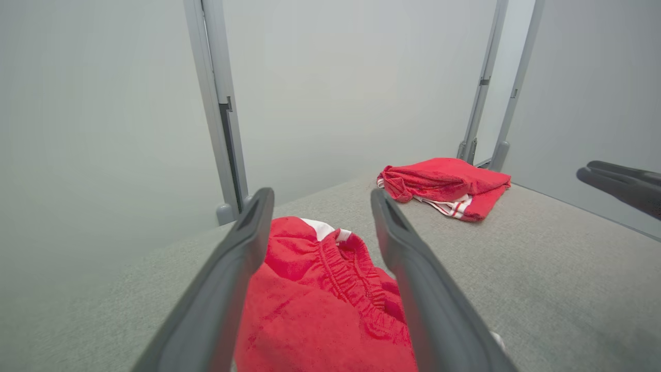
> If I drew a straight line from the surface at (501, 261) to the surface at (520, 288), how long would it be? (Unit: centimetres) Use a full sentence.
The surface at (501, 261) and the surface at (520, 288) are 4.2 centimeters apart.
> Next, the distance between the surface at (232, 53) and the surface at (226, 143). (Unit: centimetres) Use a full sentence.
The distance separating the surface at (232, 53) and the surface at (226, 143) is roughly 15.1 centimeters.
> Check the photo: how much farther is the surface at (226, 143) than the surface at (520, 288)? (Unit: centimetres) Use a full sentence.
The camera's distance to the surface at (226, 143) is greater than its distance to the surface at (520, 288) by 17.7 centimeters.
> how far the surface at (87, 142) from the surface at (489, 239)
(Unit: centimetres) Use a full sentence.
distance from the surface at (87, 142) to the surface at (489, 239) is roughly 58.9 centimeters
